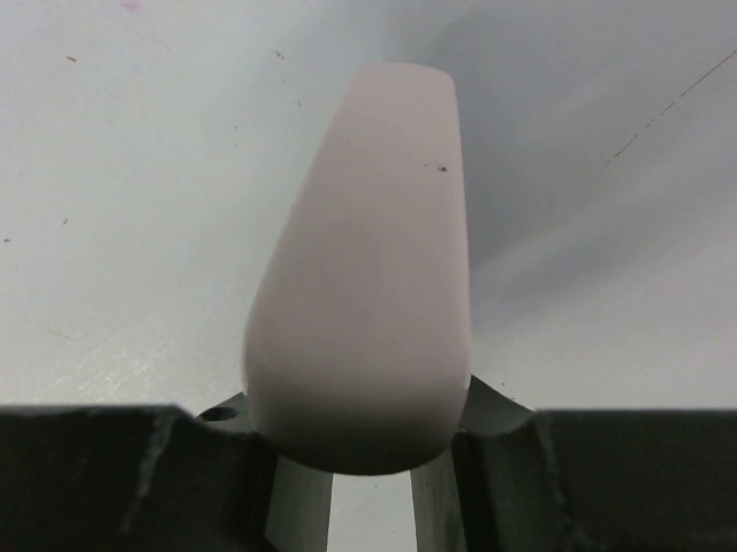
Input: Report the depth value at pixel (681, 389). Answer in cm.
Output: Approximately 16.1 cm.
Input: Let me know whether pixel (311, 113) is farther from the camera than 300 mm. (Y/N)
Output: N
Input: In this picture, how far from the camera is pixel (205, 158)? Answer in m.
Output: Maybe 0.158 m.
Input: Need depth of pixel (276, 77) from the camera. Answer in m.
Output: Its depth is about 0.150 m.
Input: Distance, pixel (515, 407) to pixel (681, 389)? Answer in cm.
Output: Roughly 12.1 cm.
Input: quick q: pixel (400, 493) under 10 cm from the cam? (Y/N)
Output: N
